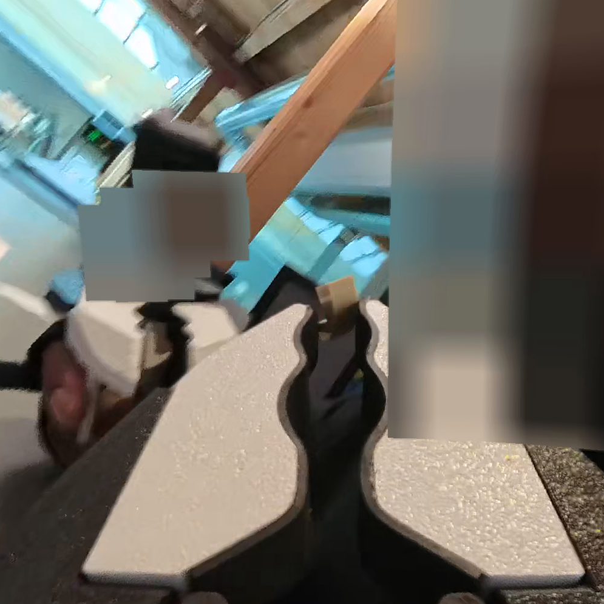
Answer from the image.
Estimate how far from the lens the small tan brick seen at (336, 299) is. About 13.0cm
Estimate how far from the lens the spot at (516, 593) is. About 5.6cm
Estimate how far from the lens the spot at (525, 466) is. About 7.3cm
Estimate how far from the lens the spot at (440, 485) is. About 7.1cm
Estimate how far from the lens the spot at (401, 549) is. About 6.3cm
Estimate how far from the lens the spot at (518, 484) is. About 7.0cm
